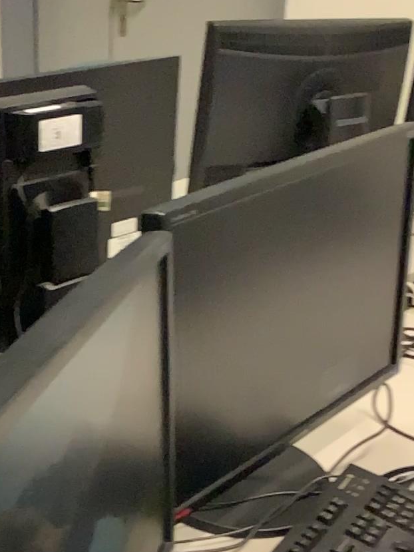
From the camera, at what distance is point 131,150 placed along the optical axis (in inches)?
62.1

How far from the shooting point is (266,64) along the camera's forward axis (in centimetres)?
220

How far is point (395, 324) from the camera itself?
1.60m

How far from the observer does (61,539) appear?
0.81 metres

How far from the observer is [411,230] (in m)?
2.58

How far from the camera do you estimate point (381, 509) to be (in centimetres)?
132

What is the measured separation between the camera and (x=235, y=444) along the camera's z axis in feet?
4.08

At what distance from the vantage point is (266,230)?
3.99ft

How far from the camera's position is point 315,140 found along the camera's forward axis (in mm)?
2389

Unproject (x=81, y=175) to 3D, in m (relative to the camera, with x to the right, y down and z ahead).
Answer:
(-0.17, -0.14, 1.48)
